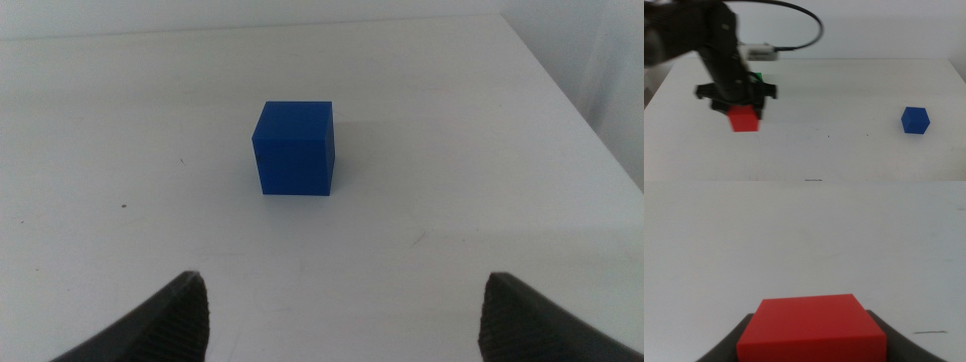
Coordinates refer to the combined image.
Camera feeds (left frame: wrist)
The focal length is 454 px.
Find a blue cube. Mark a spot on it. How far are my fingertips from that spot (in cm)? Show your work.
Where the fingertips would meet: at (342, 306), depth: about 11.9 cm
Blue cube: at (292, 148), depth: about 31.1 cm
Forward = object depth - fingertip depth = 31.1 - 11.9 = 19.2 cm
Right of the fingertips: about -2.2 cm
Down from the fingertips: about -5.6 cm
Total distance = sqrt(forward^2 + right^2 + down^2) = sqrt(19.2^2 + (-2.2)^2 + (-5.6)^2) = 20.1 cm
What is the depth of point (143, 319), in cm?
8.9
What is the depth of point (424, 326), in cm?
24.3
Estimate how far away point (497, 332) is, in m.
0.11
